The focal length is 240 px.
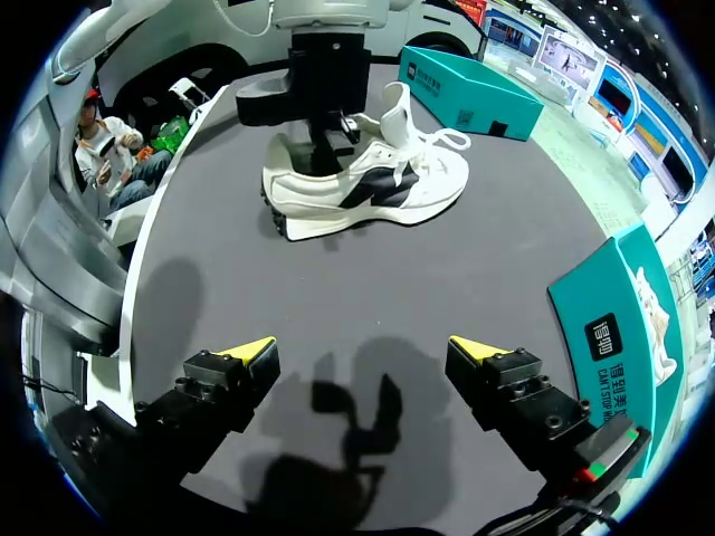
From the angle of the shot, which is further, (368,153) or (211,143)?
(211,143)

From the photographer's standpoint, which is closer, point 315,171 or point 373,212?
point 315,171

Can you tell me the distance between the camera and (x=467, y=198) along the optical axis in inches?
13.85

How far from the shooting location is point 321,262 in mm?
280

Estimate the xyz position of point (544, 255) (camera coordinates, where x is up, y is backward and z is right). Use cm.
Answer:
(0.4, -30.5, 30.6)

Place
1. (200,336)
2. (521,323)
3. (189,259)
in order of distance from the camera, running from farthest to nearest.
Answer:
(189,259), (521,323), (200,336)

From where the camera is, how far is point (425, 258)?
29.0 centimetres

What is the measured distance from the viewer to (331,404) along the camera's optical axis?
0.20m

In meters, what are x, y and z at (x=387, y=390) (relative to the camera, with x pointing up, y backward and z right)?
(-0.133, -0.211, 0.027)

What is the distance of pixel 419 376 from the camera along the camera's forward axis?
0.22m

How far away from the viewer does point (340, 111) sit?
175mm

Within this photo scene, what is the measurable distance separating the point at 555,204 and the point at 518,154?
16.7 centimetres

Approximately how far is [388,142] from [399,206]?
0.08m

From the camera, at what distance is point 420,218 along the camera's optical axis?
12.14 inches

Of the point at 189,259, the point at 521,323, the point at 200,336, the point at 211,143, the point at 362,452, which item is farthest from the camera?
the point at 211,143

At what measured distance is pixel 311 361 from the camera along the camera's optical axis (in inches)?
8.77

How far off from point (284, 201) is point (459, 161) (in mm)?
250

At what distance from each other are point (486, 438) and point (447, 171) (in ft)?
1.11

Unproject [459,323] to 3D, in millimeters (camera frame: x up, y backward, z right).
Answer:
(-76, -249, 115)

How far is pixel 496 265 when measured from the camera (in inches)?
11.43

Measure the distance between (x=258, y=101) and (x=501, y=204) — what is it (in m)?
0.39

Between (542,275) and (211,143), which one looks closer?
(542,275)

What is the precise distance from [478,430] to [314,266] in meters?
0.27
